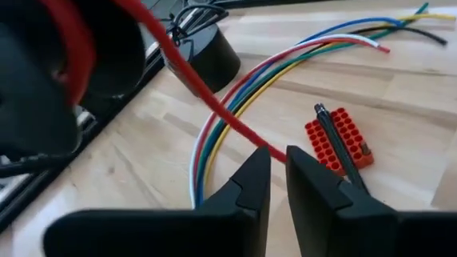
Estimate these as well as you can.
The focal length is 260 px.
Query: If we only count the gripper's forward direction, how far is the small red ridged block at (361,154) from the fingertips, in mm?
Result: 105 mm
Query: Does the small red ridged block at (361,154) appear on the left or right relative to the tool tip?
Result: right
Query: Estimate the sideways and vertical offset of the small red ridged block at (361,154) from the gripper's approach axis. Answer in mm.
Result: 83 mm right, 58 mm down
